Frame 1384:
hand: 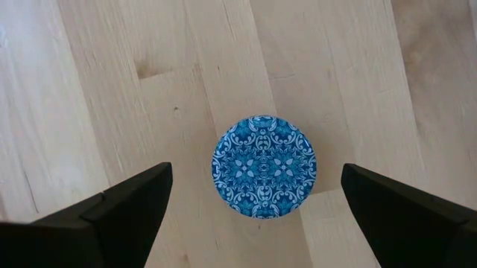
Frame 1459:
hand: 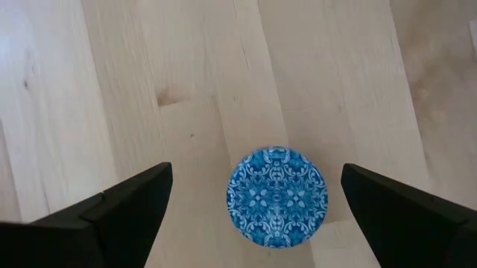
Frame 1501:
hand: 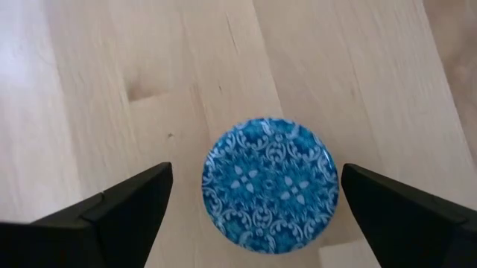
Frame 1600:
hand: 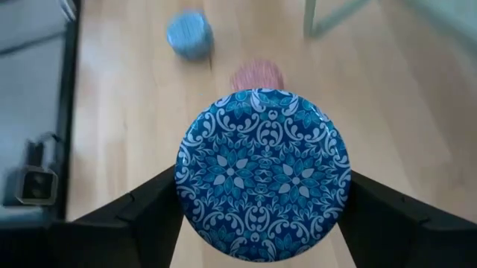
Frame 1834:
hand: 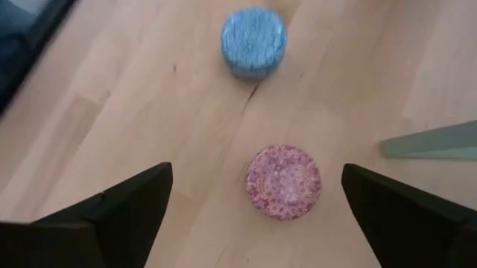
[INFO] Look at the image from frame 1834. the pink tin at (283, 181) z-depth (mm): 198
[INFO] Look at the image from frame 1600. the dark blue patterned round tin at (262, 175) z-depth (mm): 79
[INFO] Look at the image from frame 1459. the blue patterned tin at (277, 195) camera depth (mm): 145
